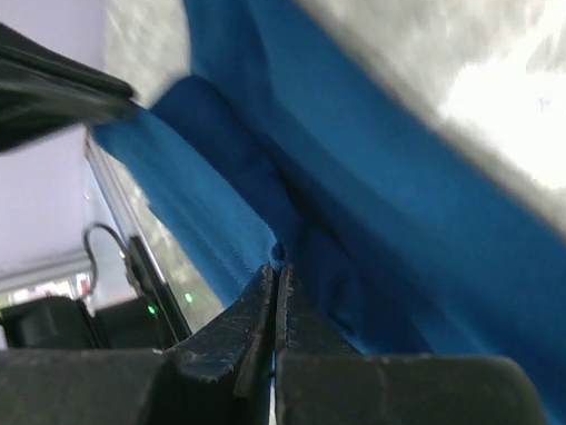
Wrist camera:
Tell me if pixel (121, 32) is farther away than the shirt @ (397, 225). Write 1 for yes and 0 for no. 1
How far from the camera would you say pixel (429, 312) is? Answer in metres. Maybe 0.172 m.
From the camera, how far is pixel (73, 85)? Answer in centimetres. That's 20.2 cm.
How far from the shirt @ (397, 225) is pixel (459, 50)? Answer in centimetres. About 6.8 cm, straight-line.
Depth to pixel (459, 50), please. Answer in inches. It's about 5.8 in away.
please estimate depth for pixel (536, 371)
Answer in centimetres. Pixel (536, 371) sits about 13.8 cm away.
